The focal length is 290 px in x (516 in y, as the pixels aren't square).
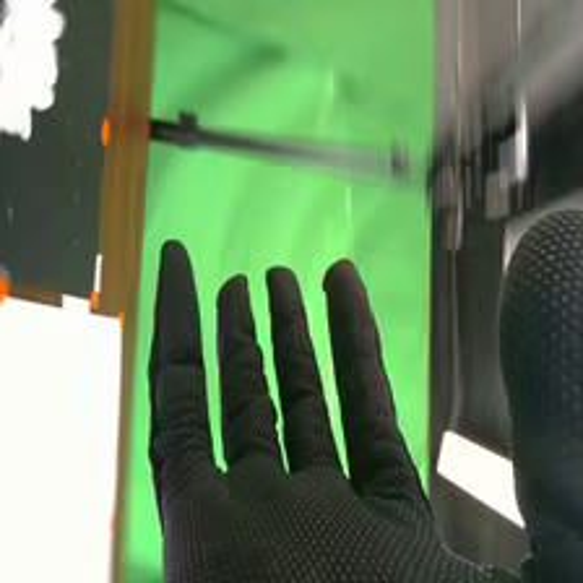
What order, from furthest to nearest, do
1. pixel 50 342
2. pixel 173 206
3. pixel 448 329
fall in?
pixel 448 329
pixel 173 206
pixel 50 342

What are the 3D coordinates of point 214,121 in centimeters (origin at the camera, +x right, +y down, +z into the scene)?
(-34.9, -41.6, 128.6)

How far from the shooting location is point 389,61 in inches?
56.13

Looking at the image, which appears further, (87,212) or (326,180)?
(326,180)

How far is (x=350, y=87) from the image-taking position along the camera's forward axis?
1.401 metres

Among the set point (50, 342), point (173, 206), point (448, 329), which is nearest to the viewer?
point (50, 342)

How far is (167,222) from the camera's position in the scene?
123.1 cm

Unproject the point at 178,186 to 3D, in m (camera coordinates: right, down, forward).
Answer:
(-0.496, -0.249, 1.254)

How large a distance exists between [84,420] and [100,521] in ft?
0.267

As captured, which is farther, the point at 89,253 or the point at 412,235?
the point at 412,235

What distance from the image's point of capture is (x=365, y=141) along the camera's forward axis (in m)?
1.389

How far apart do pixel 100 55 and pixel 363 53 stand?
4.353 ft

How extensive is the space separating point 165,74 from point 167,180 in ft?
0.875

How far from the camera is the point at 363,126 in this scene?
1393mm

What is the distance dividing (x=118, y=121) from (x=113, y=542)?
0.966ft

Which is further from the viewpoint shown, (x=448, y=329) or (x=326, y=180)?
(x=448, y=329)

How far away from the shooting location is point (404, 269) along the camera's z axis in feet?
4.448

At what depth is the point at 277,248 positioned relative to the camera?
1.279 metres

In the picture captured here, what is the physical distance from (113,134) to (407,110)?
137.9cm

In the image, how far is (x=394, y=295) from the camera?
1333 mm

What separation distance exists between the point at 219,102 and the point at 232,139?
86.0 centimetres

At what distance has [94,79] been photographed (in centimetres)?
30.4

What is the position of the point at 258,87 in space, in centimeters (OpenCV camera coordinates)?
(-16.1, -51.8, 133.3)
